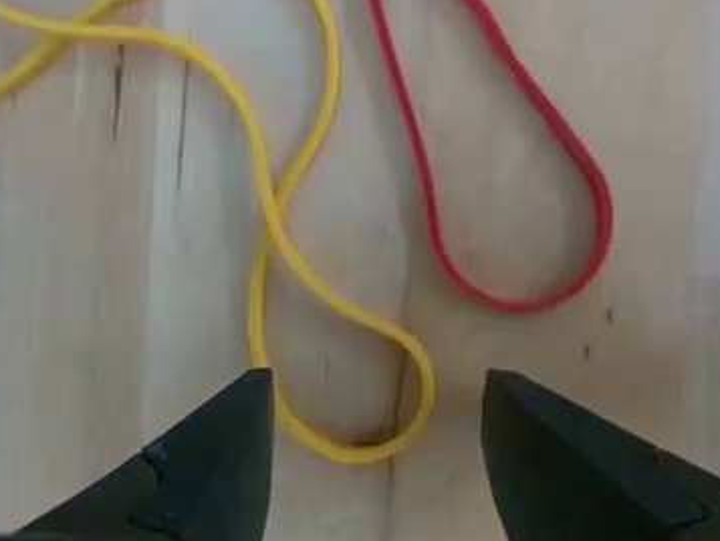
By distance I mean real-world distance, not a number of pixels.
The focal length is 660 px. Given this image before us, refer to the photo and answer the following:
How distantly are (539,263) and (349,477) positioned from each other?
0.05 metres

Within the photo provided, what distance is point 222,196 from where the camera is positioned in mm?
113

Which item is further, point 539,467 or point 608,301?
point 608,301

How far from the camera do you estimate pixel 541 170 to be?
0.11 m

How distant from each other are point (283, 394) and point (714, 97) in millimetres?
84

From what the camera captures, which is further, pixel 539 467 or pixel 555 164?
pixel 555 164

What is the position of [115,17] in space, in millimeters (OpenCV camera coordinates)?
(-43, -45, 115)

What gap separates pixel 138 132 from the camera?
11.4 centimetres

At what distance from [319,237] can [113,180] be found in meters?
0.04

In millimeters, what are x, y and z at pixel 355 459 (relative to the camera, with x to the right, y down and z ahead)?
(-1, 31, 109)

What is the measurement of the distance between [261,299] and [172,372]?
2.1 cm

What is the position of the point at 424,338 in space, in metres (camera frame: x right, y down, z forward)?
(0.011, 0.011, 0.110)

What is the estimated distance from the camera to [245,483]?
0.08 m

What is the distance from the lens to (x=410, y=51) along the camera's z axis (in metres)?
0.11

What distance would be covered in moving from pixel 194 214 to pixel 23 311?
0.04m

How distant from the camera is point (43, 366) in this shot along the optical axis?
0.379 ft

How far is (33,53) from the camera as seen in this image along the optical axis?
116 mm

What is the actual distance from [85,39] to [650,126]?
9.7 cm

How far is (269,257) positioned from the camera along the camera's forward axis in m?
0.11

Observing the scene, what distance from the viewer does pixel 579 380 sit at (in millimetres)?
108
